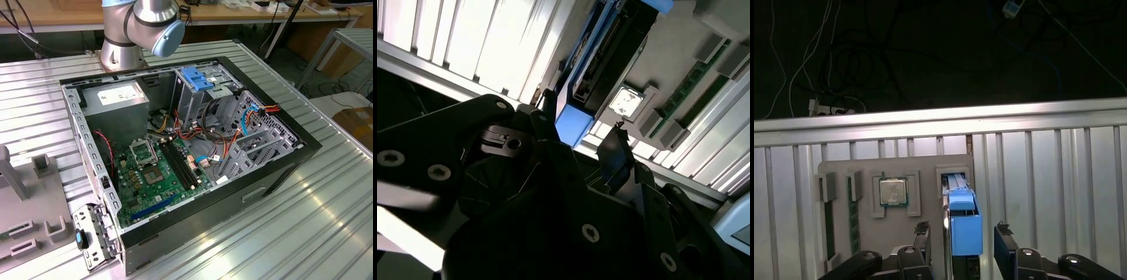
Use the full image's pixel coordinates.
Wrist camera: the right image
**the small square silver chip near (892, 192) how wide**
33mm.

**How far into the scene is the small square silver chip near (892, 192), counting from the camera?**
291mm.

